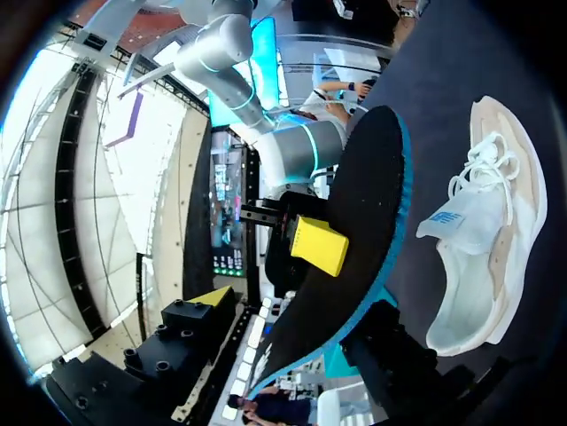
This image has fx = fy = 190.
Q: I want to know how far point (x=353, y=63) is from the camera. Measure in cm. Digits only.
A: 125.9
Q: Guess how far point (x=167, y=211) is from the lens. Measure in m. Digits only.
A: 4.909
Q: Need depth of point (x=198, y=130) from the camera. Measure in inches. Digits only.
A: 208.8
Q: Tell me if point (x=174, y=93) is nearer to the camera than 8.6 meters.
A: Yes.
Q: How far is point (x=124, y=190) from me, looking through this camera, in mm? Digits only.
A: 3501
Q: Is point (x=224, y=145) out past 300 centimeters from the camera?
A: Yes.
